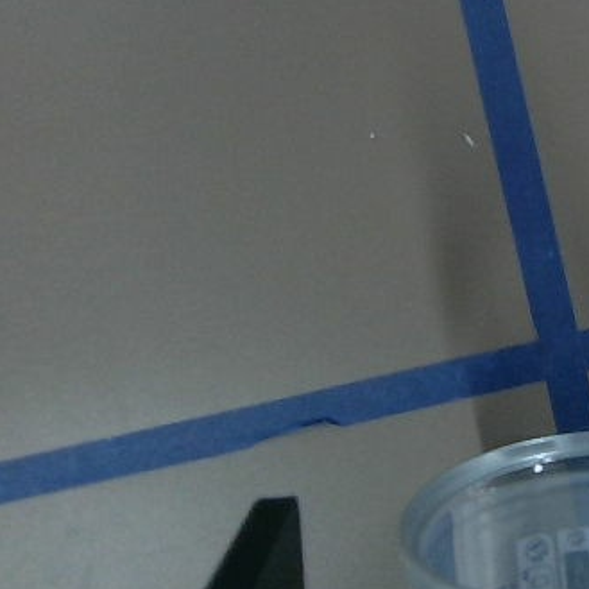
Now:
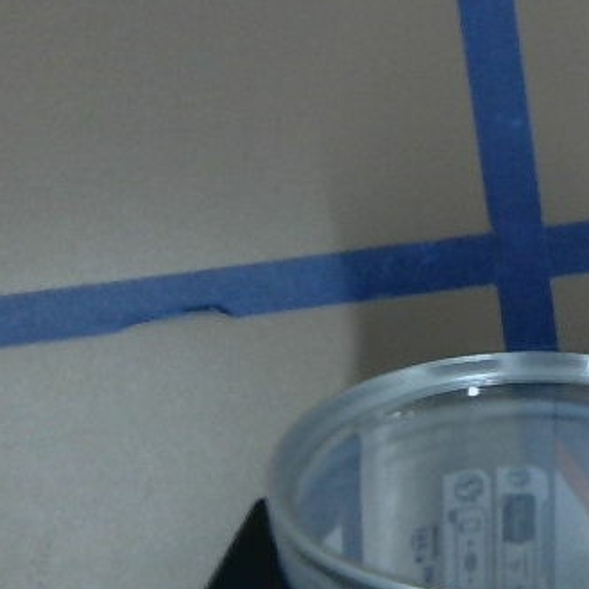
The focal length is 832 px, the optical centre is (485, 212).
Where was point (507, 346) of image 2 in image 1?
[558, 429]
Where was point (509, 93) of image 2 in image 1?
[542, 232]
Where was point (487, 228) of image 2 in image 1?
[534, 337]
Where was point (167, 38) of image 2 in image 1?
[279, 214]
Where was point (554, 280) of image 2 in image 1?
out of view
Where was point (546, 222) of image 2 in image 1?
[580, 328]
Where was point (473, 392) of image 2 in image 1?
[538, 469]
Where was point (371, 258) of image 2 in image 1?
[446, 369]
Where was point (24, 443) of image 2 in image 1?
[176, 547]
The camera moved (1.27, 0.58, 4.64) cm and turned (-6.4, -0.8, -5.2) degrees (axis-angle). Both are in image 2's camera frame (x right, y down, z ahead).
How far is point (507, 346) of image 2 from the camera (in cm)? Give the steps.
Match in image 1: (558, 429)
Lens distortion: small
Without the rotation = (558, 429) rotated by (6.4, 0.8, 5.2) degrees = (553, 339)
Shift in x = 553 - 507 = 46 px
Pixels from centre = 553 - 485 = 68 px
Depth = (focal length * move right - pixels from centre * move ahead) / shift = (832 * 1.27 - 68 * 4.64) / 46 = (1056.64 - 315.52) / 46 = 741.12 / 46 = 16.1 cm
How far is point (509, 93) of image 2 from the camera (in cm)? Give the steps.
Match in image 1: (542, 232)
Lens distortion: small
Without the rotation = (542, 232) rotated by (6.4, 0.8, 5.2) degrees = (556, 145)
Shift in y = 145 - 93 = 52 px
Pixels from centre = 145 - 212 = -67 px
Depth = (focal length * move down - pixels from centre * move ahead) / shift = (832 * 0.58 - (-67) * 4.64) / 52 = (482.56 - (-310.88)) / 52 = 793.44 / 52 = 15.3 cm
